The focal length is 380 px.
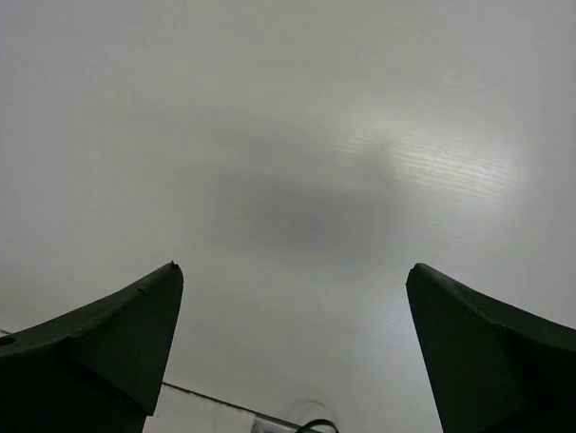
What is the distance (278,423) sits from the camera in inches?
17.56

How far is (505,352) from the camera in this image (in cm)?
7.8

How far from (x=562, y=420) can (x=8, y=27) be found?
596 mm

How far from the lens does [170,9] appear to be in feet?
1.312

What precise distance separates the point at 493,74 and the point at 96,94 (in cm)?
42.4

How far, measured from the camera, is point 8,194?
0.485 metres

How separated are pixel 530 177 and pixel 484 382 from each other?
1.072ft

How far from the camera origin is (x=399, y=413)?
41.1 cm

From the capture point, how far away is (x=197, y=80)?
405 mm

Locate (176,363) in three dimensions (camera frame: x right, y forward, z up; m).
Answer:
(-0.139, 0.467, -0.182)

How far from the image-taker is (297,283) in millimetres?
415

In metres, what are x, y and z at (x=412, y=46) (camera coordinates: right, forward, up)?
(0.120, 0.352, 0.163)

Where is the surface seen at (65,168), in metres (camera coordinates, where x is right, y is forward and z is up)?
(-0.270, 0.460, 0.058)

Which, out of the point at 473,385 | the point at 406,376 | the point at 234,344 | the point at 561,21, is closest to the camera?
the point at 473,385

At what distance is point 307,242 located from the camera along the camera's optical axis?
0.405m

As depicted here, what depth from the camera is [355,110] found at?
0.373 metres

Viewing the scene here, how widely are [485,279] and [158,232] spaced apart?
14.28 inches

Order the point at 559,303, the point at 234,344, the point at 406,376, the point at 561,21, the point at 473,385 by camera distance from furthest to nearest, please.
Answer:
the point at 234,344
the point at 406,376
the point at 559,303
the point at 561,21
the point at 473,385

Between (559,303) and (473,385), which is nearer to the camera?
(473,385)

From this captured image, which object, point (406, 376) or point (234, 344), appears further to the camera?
point (234, 344)

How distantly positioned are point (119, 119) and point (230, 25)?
166 millimetres

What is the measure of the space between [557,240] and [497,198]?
69 millimetres

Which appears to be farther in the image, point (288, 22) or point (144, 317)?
point (288, 22)
